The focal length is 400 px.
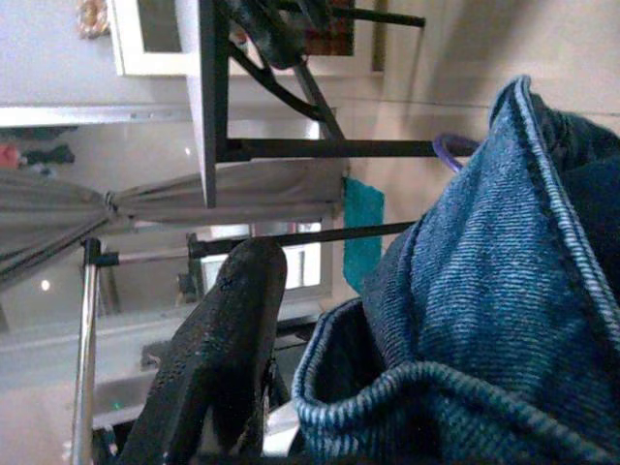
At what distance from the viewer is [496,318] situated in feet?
0.23

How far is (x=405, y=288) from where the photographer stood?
3.36 inches

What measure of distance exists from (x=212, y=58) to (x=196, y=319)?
1.419 ft

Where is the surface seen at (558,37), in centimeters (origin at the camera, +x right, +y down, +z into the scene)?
(44.8, -35.4, 70.9)

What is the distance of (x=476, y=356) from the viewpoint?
0.07 metres

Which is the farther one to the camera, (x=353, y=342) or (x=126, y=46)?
(x=126, y=46)

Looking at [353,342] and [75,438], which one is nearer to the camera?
[353,342]

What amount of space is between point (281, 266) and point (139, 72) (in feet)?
3.80

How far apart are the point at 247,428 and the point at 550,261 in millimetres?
59

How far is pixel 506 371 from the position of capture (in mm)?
65

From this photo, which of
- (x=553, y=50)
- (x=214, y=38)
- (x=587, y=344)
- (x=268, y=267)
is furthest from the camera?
(x=553, y=50)

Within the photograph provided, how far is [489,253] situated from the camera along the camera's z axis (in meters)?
0.07

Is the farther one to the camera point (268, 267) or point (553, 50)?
point (553, 50)

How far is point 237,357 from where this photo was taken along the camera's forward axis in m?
0.06

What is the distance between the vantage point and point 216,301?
7.2cm

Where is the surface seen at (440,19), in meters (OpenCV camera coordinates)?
(0.315, -0.523, 0.963)

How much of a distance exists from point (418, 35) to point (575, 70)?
0.47 metres

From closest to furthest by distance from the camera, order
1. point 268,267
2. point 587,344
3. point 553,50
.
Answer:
point 587,344
point 268,267
point 553,50

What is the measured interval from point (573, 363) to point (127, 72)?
3.964 feet

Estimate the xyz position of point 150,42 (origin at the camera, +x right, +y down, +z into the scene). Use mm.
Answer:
(-430, -504, 1038)

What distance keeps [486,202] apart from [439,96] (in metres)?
1.02

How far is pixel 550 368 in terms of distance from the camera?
0.06 metres

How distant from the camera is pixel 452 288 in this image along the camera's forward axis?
3.01 inches
